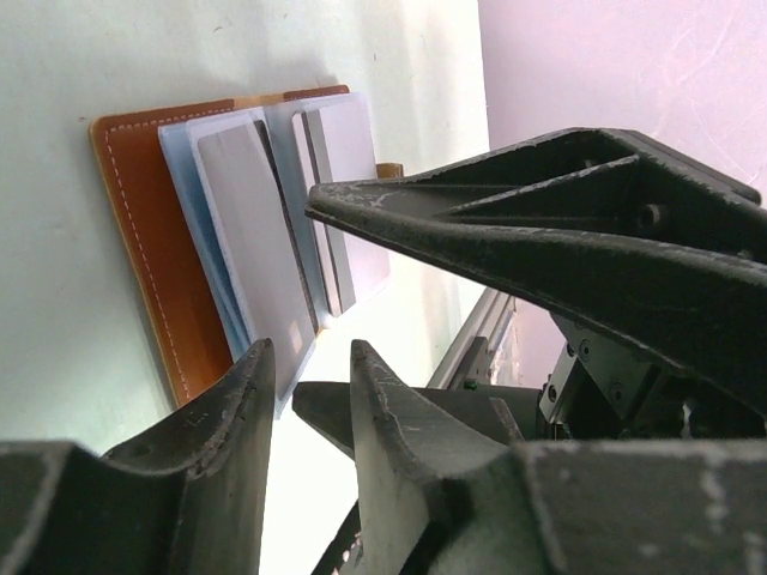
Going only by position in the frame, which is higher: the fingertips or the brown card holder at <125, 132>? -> The brown card holder at <125, 132> is higher in the frame.
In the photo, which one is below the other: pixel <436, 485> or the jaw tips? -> Pixel <436, 485> appears below the jaw tips in the photo.
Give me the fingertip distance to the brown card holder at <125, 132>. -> I'd put it at 8.0 cm.
